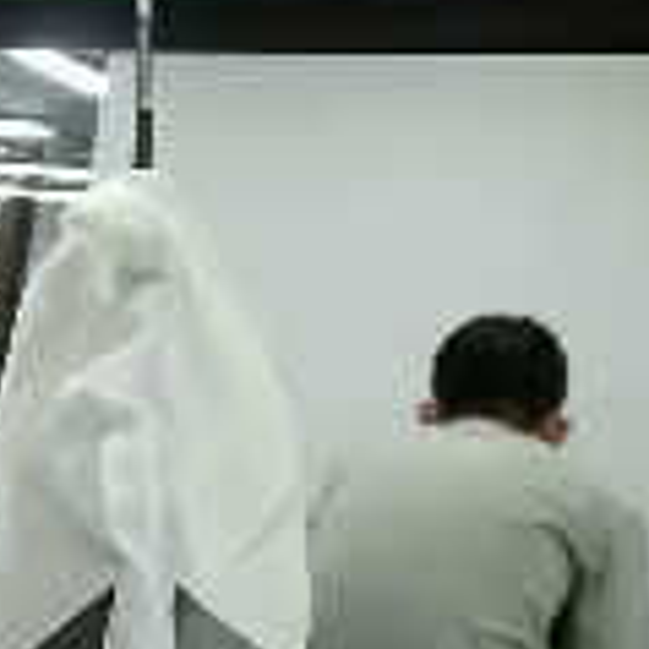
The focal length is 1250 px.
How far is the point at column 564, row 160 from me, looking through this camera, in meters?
3.56
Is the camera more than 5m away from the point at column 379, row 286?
no
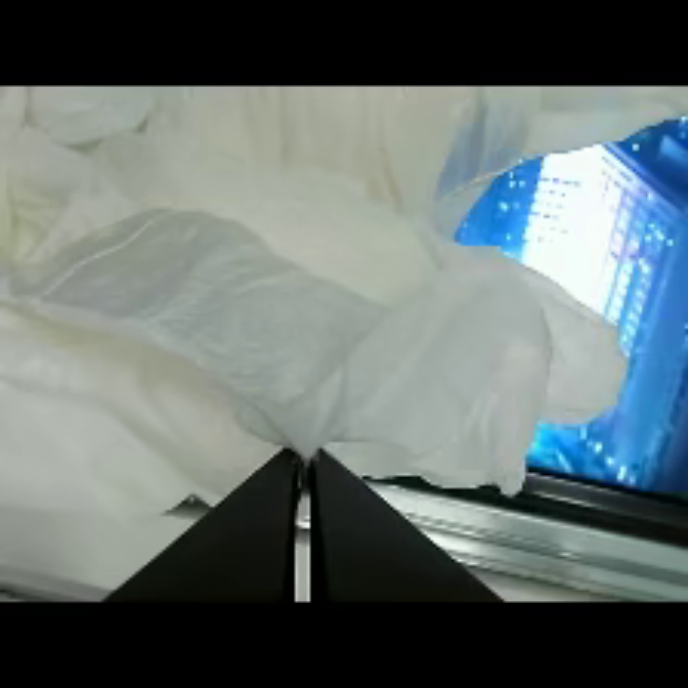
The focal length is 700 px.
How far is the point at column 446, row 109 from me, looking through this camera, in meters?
0.33
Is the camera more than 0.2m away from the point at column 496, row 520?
yes
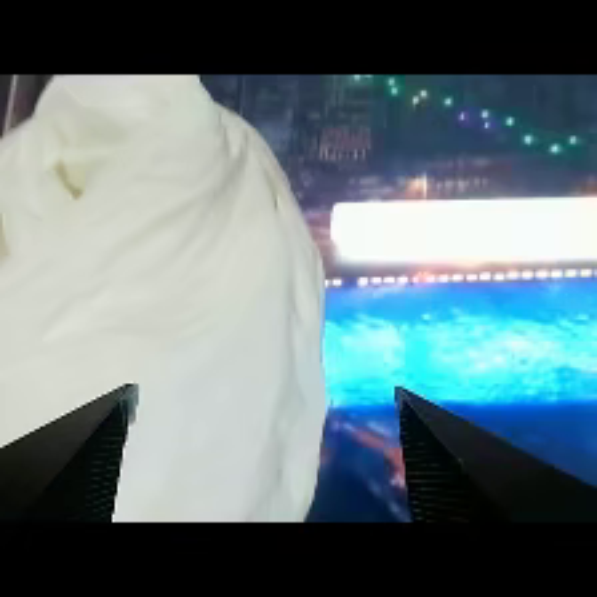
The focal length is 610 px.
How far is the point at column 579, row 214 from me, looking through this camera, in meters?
0.42
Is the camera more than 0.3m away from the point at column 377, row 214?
yes
